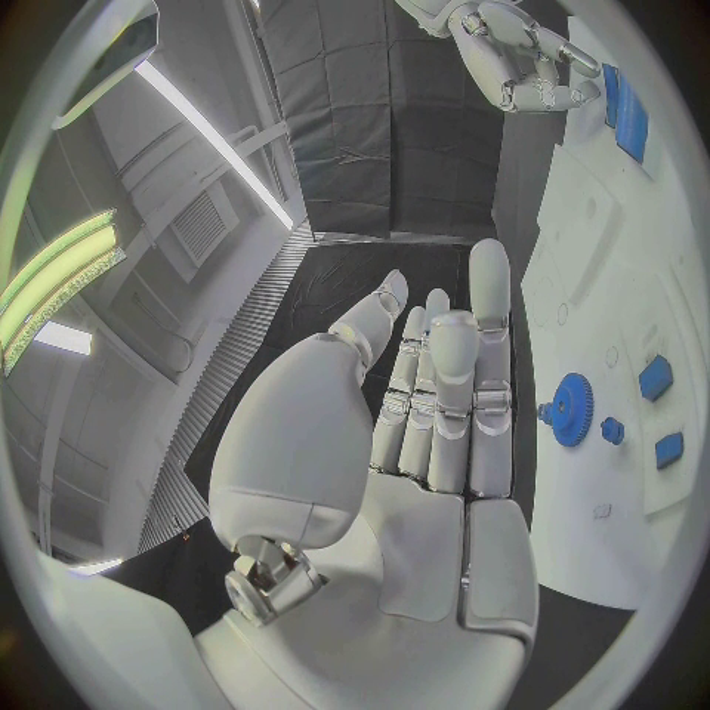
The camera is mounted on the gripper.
Point (244, 200) and point (204, 367) differ in depth, and the closer of them is point (204, 367).
Point (228, 296) and point (289, 227) differ in depth, and the closer of them is point (228, 296).
Point (388, 213) and point (370, 154) differ in depth, and the closer of them is point (370, 154).
Point (287, 283) lies at roughly 1.42 m from the camera.
